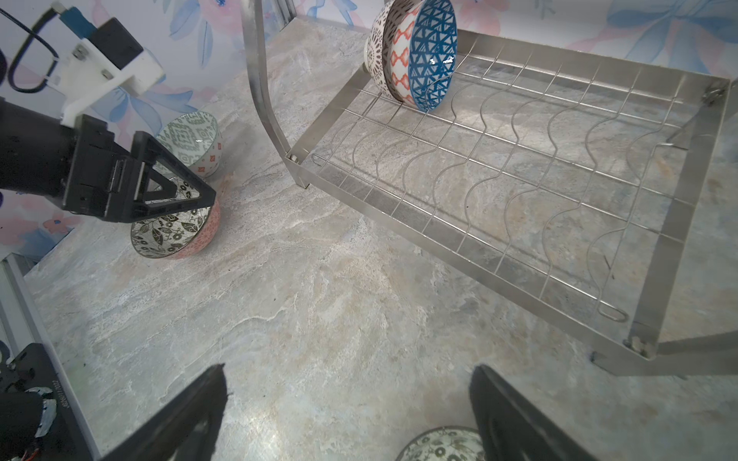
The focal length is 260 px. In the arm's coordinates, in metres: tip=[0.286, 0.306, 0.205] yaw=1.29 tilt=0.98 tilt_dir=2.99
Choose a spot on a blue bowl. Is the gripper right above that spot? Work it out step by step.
Blue bowl: pixel (434, 47)
Going straight down, the gripper lands at: (383, 380)
Error right in the image ≈ 0.105 m
Error up in the image ≈ 0.378 m
Image right, in the arm's axes = (cos(yaw), sin(yaw)) = (cos(1.29), sin(1.29)) = (0.277, 0.961)
Image up, in the arm's axes = (-sin(yaw), cos(yaw)) = (-0.961, 0.277)
Move = error right × image right + error up × image up = 0.105 × (0.277, 0.961) + 0.378 × (-0.961, 0.277) = (-0.334, 0.206) m
New position = tip + move = (0.286, 0.306) + (-0.334, 0.206) = (-0.048, 0.512) m
Length of the move = √((-0.334)² + 0.206²) = 0.392 m
Lined up (within 0.02 m)? 0.392 ≥ 0.02, so no
